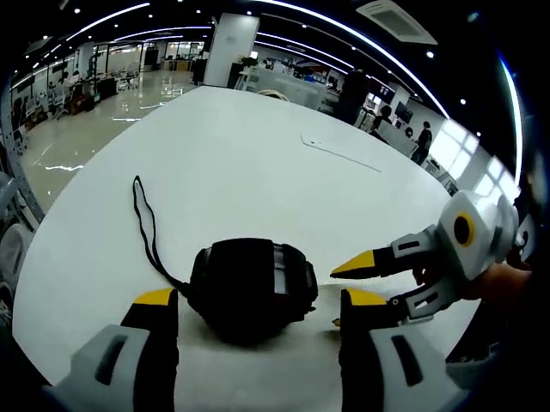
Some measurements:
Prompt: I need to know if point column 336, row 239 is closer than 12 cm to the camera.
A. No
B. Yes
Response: A

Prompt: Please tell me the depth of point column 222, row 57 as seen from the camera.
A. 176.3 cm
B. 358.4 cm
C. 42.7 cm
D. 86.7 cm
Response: B

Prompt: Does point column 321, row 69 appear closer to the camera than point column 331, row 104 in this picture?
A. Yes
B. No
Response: B

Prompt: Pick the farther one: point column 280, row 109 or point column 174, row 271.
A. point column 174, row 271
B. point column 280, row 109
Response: B

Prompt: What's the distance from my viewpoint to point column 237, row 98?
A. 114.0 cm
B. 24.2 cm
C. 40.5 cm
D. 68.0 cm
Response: D

